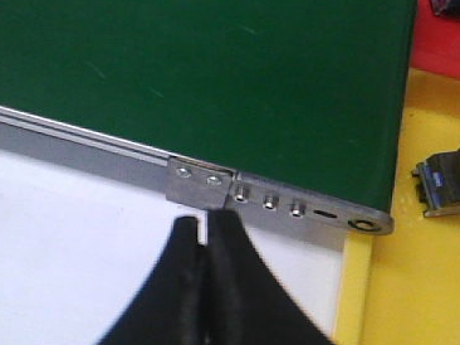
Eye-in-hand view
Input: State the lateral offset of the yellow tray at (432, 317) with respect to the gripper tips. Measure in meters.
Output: right by 0.124 meters
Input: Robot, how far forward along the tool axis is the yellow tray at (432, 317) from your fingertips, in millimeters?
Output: 182 millimeters
